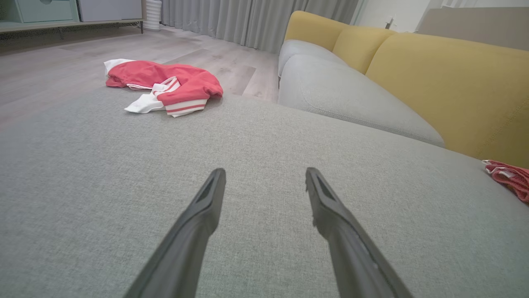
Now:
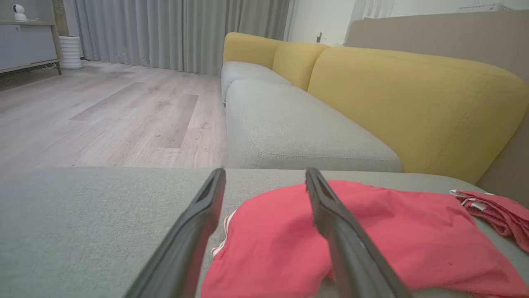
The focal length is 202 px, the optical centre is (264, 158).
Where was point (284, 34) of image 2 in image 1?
[352, 18]
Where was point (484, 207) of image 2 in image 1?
[512, 175]
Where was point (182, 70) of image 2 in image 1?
[244, 44]
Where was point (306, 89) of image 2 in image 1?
[364, 72]
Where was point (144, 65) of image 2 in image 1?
[211, 35]
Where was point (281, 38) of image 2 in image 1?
[347, 22]
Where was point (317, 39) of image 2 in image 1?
[386, 26]
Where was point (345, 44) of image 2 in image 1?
[415, 32]
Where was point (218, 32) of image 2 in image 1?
[284, 12]
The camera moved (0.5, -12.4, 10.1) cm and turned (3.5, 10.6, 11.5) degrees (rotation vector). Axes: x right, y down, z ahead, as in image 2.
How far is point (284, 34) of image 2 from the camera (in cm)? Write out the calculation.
In image 1: (352, 18)
Lens distortion: small
With the camera's turn undone = (352, 18) rotated by (-3.5, -10.6, -11.5) degrees = (283, 32)
Parallax in y = 32 - 34 = -2 px, too small to triangulate
Depth by eye ≈ 323.7 cm
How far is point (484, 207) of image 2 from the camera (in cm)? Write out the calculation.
In image 1: (512, 175)
Lens distortion: too large to triangulate
Depth by eye ≈ 35.5 cm
